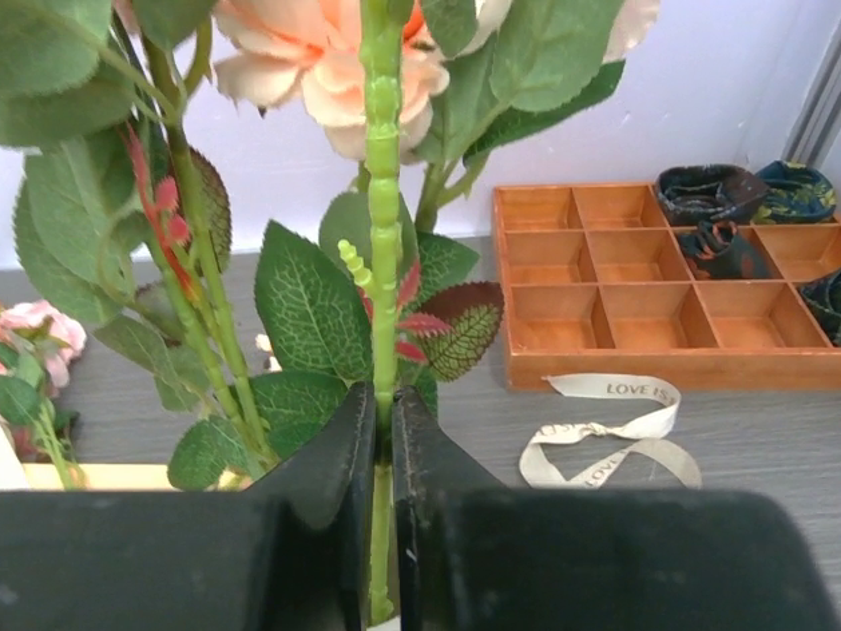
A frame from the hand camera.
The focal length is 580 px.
Query: How much further along its pointing direction must the tool tip go to reach the level of the cream ribbon at (594, 387)? Answer in centimeters. No need to be exact. Digits only.
Result: 20
Query: Compute the lateral displacement of the cream ribbon at (594, 387) from the center of the fingertips. Answer in centimeters. No need to be exact.
Result: right 18
Query: How far forward along the tool axis does the peach rose bloom at (294, 39) sit relative to the gripper's fingertips? Answer in centimeters. No need to be exact. Digits only.
Result: 4
